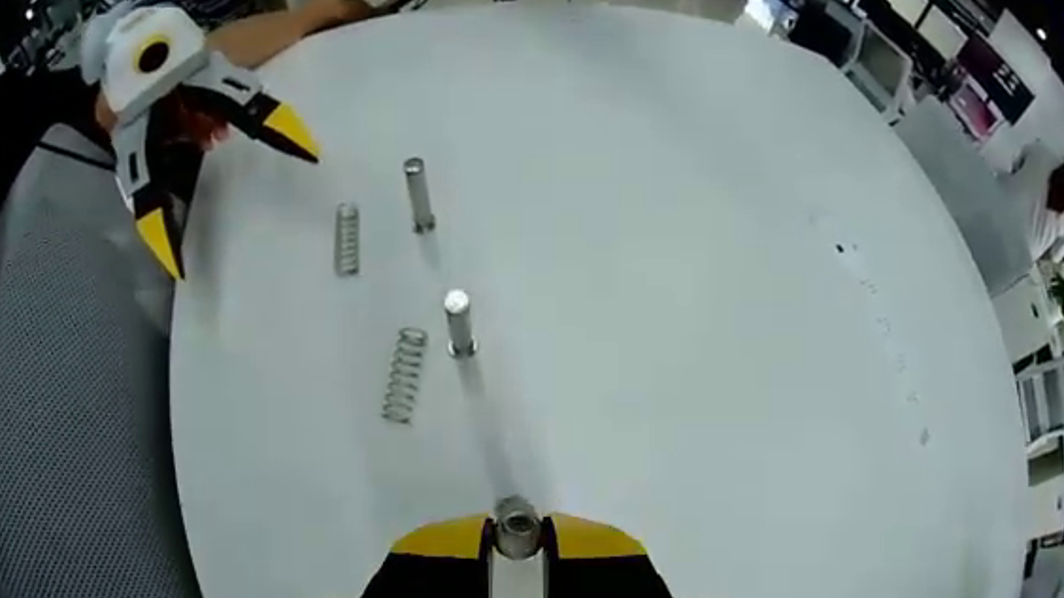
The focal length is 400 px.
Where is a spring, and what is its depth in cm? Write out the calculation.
Pixel: (410, 340)
Edges: (395, 422), (415, 328)
Span in pixels = √((415 − 395)² + (422 − 328)²) = 96 px
Real span ≈ 5.6 cm
Distance from the camera = focal length × real span ÷ span in pixels = 400 × 5.6 ÷ 96 = 23.3 cm
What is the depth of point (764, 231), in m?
0.28
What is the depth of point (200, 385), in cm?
20.9
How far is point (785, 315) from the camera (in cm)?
25.2
